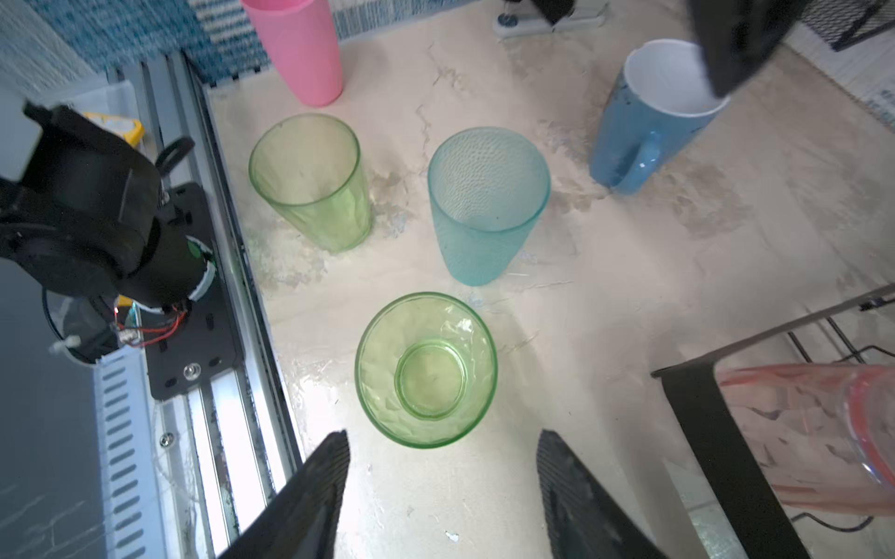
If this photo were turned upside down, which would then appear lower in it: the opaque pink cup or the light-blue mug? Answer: the opaque pink cup
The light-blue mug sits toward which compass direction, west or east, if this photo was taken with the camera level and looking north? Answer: east
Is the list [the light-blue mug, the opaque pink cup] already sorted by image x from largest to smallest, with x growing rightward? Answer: yes
